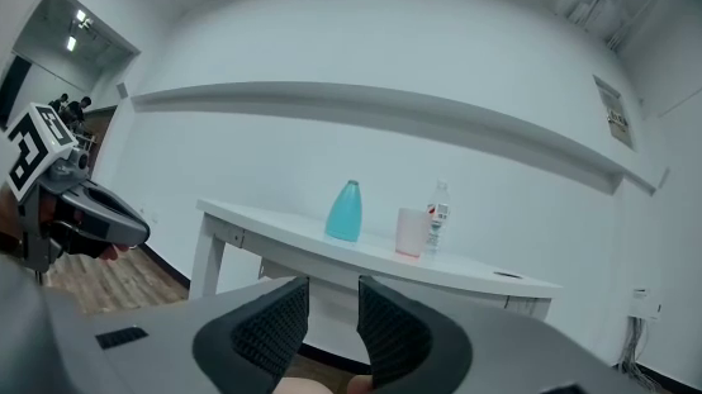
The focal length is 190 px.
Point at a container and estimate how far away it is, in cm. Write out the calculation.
Pixel: (346, 212)
Edges: (331, 207), (361, 212)
Size in pixels = sqrt((361 - 331)^2 + (212 - 207)^2) = 30 px
Actual size ≈ 7.0 cm
Depth = focal length * actual size / size in pixels = 190 * 7.0 / 30 = 44.3 cm
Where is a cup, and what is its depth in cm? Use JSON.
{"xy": [411, 233], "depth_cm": 38.7}
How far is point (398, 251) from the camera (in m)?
0.396
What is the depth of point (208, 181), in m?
1.252
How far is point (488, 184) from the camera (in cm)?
85.2
